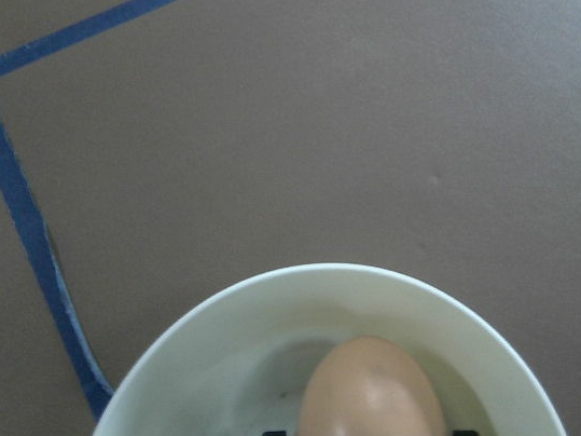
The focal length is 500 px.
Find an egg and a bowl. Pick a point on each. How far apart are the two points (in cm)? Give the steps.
Egg: at (369, 393), depth ≈ 14.5 cm
Bowl: at (224, 375), depth ≈ 16.0 cm
Gap across the image ≈ 4.5 cm
Depth gap = 16.0 - 14.5 = 1.5 cm
Total distance = √(gap across the image² + depth gap²) = √(4.5² + 1.5²) = 4.7 cm
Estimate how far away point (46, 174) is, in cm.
19.3
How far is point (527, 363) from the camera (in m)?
0.177
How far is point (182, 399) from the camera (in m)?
0.151
